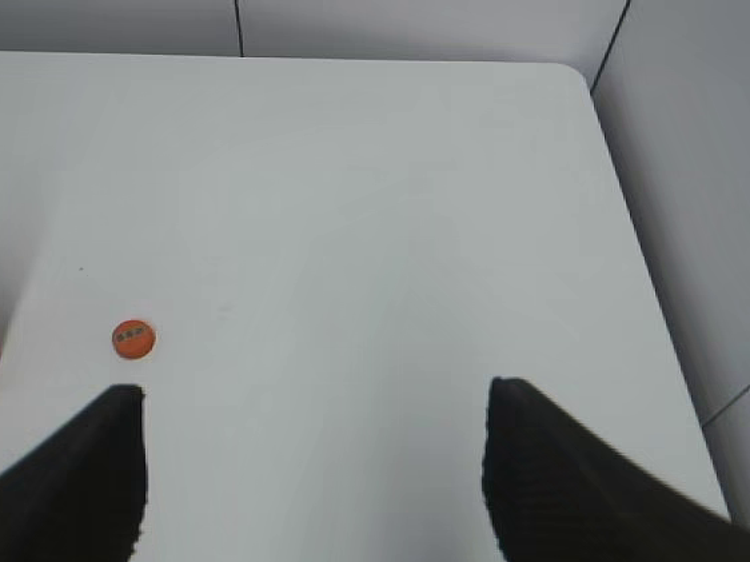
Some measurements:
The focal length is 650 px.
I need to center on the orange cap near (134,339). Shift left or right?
Left.

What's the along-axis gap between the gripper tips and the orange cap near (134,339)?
~33.2 cm.

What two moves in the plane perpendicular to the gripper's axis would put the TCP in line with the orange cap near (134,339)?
Left by 13.2 cm, down by 15.7 cm.

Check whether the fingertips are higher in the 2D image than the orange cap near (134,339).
No.

